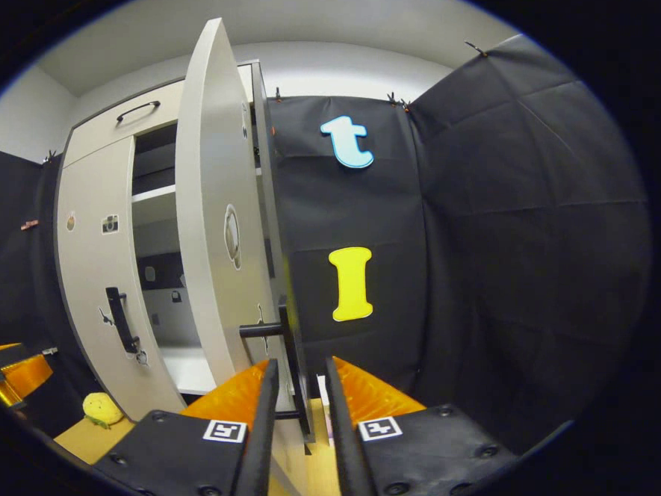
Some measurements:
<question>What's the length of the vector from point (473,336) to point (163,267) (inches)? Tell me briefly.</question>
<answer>The Euclidean distance from point (473,336) to point (163,267) measures 45.3 in.</answer>
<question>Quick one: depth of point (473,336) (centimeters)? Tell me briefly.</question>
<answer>In camera coordinates, point (473,336) has a depth of 76.7 cm.</answer>
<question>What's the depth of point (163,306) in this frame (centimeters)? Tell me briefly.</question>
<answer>The range from the camera to point (163,306) is 61.1 cm.</answer>
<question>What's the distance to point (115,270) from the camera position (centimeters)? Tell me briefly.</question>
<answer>The camera is separated from point (115,270) by 29.7 cm.</answer>
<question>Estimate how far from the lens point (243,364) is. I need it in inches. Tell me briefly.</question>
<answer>The camera sees point (243,364) at a depth of 5.2 in.</answer>
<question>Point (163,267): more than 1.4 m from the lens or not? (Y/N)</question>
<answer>N.</answer>
